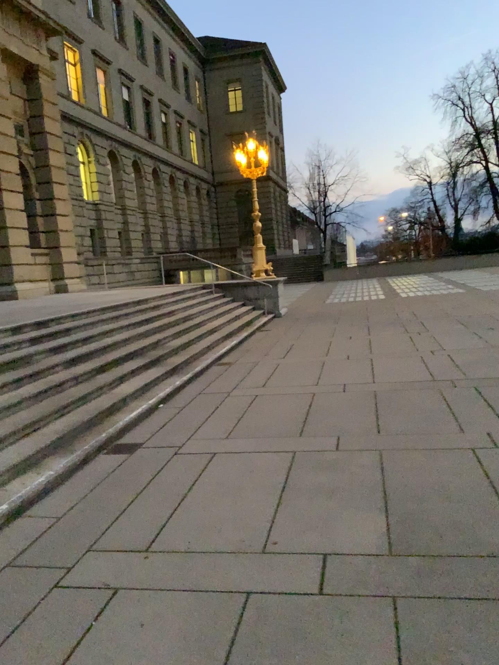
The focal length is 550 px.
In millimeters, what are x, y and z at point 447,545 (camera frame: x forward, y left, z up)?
(3152, -1132, -1256)

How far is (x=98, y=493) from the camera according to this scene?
4332 millimetres

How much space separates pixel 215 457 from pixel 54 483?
1358mm

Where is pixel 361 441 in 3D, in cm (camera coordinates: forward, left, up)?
(492, -100, -104)

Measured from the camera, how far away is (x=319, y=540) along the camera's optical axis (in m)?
3.35

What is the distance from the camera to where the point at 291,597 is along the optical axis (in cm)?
281

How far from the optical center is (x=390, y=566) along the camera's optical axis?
300 cm

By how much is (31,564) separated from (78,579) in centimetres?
42

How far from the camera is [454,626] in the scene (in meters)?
2.49

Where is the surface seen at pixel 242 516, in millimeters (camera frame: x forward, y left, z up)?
(3736, 45, -1296)

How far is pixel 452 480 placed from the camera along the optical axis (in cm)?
397

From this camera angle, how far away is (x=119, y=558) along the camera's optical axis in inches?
132

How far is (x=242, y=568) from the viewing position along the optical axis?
10.2ft

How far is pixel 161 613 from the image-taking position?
279 cm
